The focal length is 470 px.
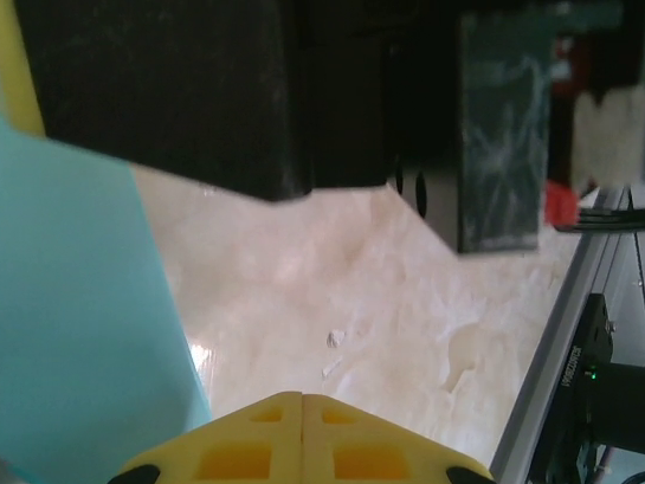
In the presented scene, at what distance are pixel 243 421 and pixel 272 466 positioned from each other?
1.4 cm

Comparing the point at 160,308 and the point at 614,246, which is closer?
the point at 160,308

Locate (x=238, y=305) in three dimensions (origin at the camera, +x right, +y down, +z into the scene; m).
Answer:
(-0.024, 0.018, 0.132)

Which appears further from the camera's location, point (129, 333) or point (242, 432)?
point (129, 333)

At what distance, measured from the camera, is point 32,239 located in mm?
93

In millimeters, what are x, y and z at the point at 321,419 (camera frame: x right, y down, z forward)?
(0, 30, 78)

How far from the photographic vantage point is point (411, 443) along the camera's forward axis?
0.07 metres

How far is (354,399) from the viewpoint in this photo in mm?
171

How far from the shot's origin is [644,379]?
1.061 ft

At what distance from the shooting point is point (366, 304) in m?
0.18

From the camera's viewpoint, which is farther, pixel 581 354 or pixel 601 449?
pixel 601 449

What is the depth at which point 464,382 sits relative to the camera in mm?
238

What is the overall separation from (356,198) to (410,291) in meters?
0.05

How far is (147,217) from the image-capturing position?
0.11 metres

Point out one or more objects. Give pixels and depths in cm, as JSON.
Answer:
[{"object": "paper", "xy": [46, 303], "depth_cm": 9.5}]

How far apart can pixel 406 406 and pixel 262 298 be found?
9.5 centimetres

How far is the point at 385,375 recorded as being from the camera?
0.19m

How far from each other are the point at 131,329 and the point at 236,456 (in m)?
0.05
